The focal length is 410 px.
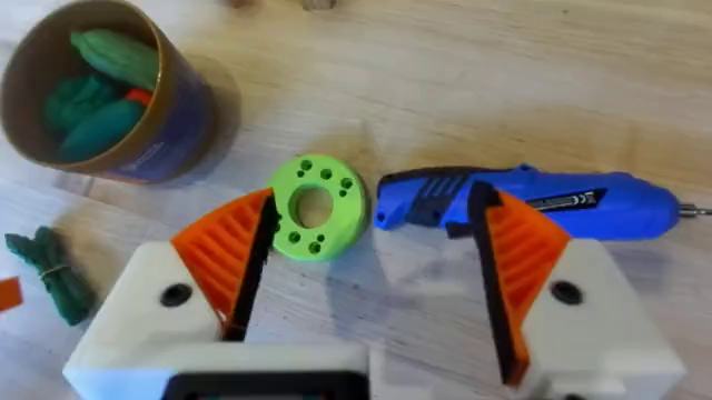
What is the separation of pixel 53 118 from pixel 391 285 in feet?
1.055

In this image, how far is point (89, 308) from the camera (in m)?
0.380

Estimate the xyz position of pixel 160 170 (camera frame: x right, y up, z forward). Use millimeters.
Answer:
(-176, 21, 357)

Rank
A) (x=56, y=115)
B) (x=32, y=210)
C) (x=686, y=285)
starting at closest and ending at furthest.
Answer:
(x=686, y=285)
(x=56, y=115)
(x=32, y=210)

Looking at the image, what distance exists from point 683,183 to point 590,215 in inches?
4.15

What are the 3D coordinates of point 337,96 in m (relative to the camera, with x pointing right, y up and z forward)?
(-0.023, 0.097, 0.402)

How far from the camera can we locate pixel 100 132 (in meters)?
0.343

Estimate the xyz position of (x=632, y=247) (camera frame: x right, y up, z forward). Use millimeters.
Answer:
(209, -41, 312)

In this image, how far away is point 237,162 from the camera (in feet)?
1.313

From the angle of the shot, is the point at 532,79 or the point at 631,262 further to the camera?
the point at 532,79

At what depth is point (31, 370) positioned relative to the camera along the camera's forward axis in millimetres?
375

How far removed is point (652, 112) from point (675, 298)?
15.2 centimetres

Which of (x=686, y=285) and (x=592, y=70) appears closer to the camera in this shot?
(x=686, y=285)

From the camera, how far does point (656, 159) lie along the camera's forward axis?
1.077ft

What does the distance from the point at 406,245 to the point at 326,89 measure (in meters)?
0.176

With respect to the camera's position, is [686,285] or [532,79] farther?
[532,79]

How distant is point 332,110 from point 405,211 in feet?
0.454

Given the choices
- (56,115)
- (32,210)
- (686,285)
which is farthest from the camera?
(32,210)

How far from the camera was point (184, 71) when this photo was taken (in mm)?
341

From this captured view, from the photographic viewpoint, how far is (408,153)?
369 mm

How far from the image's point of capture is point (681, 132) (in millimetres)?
331

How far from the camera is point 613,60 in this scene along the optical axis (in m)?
0.360

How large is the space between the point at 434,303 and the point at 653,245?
17.3 cm
